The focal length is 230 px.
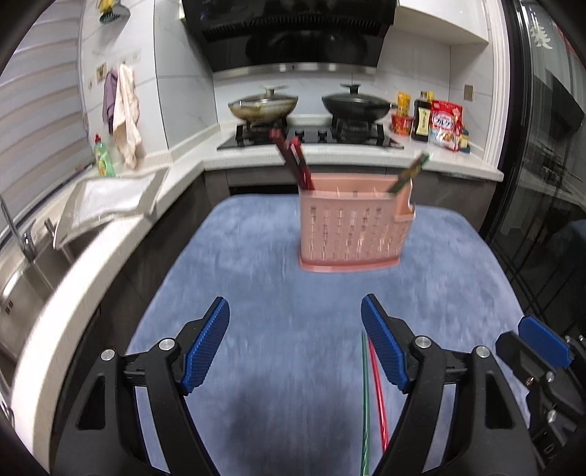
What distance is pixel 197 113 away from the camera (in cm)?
91.0

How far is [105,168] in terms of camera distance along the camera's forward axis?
0.694 m

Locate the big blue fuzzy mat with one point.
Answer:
[256, 293]

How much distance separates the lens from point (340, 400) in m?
0.209

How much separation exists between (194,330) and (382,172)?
2.697 ft

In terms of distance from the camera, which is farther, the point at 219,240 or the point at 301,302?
the point at 219,240

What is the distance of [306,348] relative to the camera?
26.8 centimetres

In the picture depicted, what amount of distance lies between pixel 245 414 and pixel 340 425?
4.30 inches

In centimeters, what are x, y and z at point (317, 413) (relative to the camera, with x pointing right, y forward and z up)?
(2.7, 19.7, -20.0)

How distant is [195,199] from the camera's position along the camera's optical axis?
0.741 metres

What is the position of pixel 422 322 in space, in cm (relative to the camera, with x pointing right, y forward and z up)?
(19.4, 28.4, -12.8)

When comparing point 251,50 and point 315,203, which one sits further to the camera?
point 251,50

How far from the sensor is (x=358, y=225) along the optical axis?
12.60 inches

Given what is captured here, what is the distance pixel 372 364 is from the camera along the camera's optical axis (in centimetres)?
24.3

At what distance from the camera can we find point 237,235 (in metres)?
0.463

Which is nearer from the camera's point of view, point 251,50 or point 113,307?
point 113,307

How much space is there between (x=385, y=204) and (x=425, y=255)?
188 millimetres

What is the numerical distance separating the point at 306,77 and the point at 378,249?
1124 millimetres
